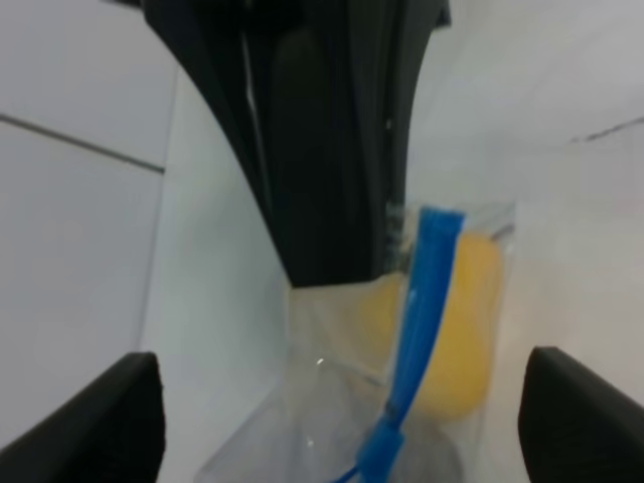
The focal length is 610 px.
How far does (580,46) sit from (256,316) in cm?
24.7

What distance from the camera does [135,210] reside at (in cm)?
52.4

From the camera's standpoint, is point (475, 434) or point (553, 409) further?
point (475, 434)

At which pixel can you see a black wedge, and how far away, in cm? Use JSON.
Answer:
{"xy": [333, 151], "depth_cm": 12.6}

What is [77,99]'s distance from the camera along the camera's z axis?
50.1cm

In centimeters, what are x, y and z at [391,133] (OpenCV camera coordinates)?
(1.4, -2.4, 13.3)

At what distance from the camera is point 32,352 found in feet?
1.465

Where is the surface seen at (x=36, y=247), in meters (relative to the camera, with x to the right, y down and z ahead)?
(-0.216, 0.001, 0.457)

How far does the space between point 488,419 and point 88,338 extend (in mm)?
332

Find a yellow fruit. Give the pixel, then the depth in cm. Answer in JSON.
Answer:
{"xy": [469, 323], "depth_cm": 27.1}

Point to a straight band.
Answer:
(423,302)

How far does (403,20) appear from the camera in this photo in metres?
0.128

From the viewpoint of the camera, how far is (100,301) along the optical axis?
0.490 meters

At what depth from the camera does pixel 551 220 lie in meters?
0.271

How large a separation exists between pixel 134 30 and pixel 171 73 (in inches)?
1.90

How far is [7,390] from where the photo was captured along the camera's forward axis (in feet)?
1.412

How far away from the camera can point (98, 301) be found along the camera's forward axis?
0.489 m

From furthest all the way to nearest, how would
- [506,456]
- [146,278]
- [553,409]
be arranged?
[146,278] → [506,456] → [553,409]

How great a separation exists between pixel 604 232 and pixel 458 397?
0.093 meters

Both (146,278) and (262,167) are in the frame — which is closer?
(262,167)
